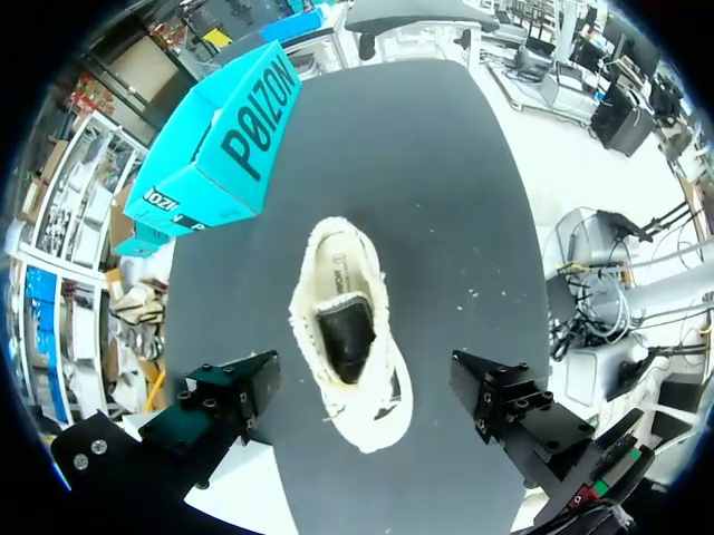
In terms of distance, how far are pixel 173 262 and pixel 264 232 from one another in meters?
0.276

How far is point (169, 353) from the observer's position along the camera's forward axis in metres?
0.350

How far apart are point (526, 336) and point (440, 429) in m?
0.153

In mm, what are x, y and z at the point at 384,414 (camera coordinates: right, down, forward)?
(19, 135, 199)

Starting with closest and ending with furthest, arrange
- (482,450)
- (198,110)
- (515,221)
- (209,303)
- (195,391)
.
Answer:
(195,391), (482,450), (515,221), (209,303), (198,110)

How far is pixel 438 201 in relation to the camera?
0.291 m

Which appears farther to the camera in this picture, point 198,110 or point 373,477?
point 198,110

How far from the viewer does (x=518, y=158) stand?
100.2 centimetres

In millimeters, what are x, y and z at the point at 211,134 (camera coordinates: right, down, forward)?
(-200, -183, 219)

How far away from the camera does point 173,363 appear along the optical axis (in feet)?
1.119

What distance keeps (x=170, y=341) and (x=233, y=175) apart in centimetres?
36.6

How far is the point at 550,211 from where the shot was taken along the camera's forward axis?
90.0 cm

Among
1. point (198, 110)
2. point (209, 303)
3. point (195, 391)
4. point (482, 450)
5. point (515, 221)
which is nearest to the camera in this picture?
point (195, 391)

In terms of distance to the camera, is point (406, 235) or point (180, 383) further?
point (180, 383)

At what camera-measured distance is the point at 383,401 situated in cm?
19.4

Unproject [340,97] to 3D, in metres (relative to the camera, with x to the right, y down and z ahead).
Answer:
(-0.049, -0.366, 0.385)

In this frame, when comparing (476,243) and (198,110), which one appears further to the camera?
(198,110)

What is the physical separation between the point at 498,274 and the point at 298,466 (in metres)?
0.380

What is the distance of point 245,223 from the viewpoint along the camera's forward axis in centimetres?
35.7

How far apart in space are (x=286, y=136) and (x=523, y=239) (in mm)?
445

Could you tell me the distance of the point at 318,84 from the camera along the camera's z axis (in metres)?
0.417

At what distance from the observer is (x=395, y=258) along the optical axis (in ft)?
0.942

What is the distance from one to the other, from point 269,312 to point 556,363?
103.6 centimetres
